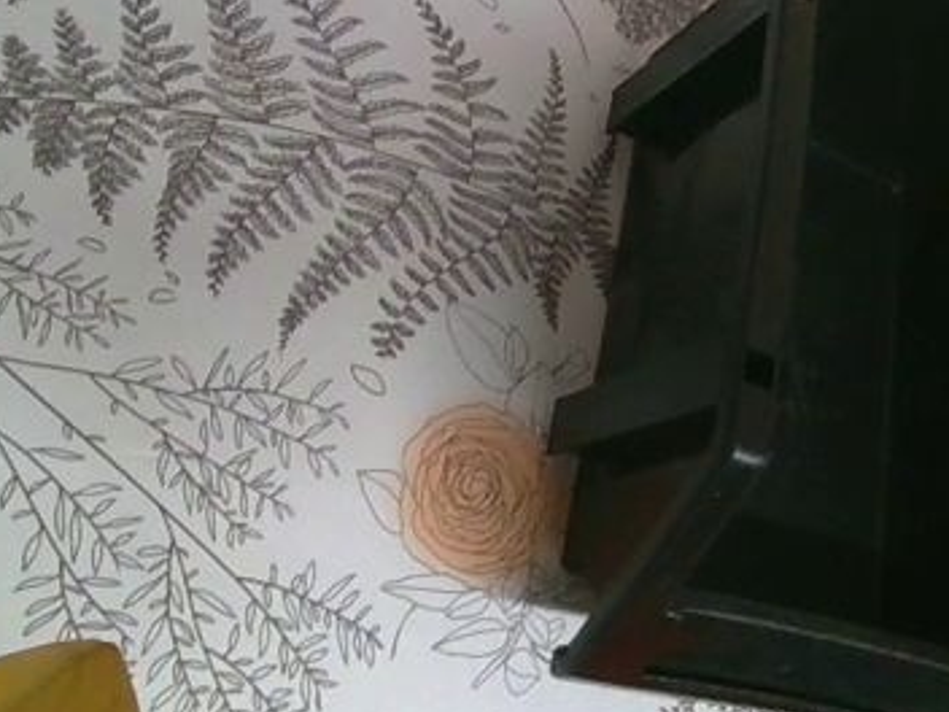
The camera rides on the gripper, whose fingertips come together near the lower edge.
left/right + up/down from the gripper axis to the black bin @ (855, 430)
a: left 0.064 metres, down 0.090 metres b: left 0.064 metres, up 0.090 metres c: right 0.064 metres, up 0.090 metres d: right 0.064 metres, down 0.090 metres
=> d
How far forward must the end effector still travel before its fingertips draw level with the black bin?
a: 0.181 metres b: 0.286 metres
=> a
